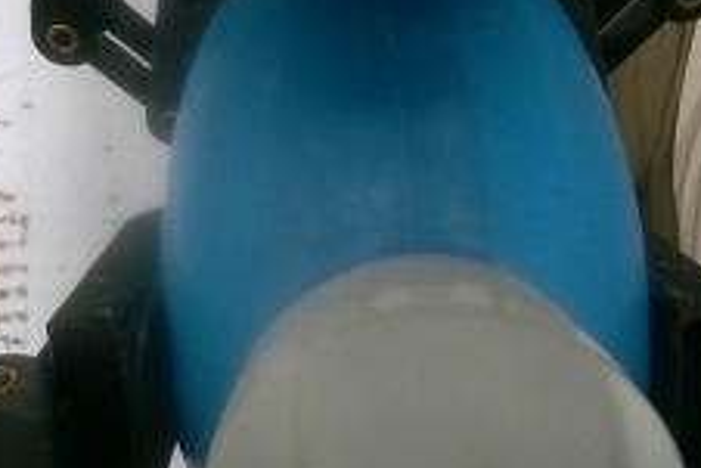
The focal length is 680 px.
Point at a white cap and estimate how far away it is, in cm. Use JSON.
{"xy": [448, 441], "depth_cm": 5.2}
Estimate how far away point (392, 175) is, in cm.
6.7
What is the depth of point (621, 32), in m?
0.12
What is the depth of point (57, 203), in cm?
30.6
